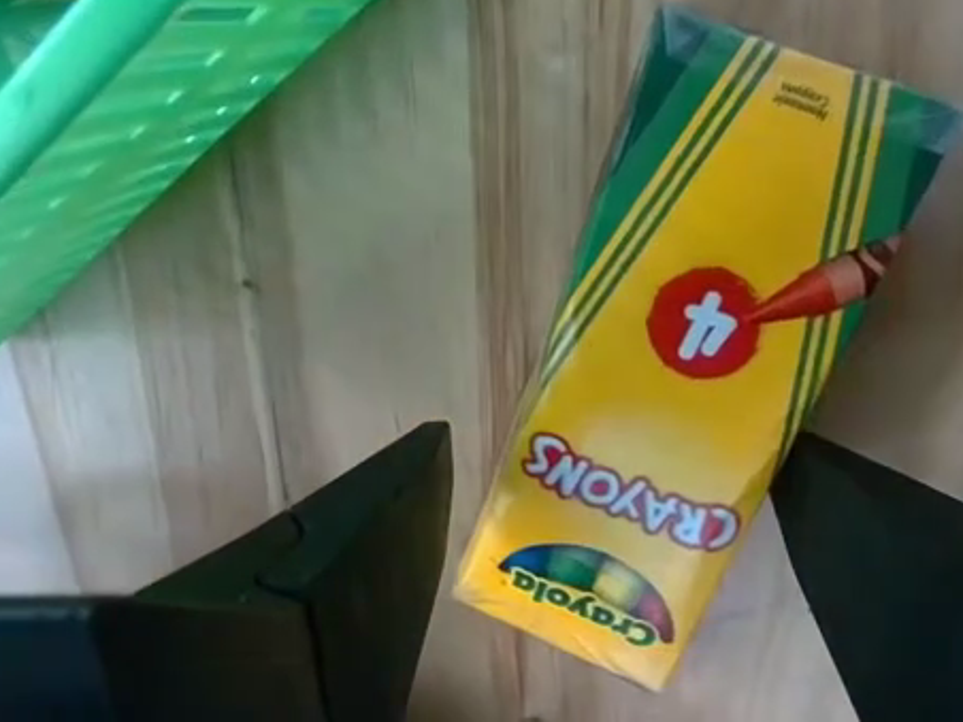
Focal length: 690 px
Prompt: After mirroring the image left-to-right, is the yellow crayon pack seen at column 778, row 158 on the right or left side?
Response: Left.

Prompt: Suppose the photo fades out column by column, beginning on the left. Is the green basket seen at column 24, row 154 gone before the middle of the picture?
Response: Yes.

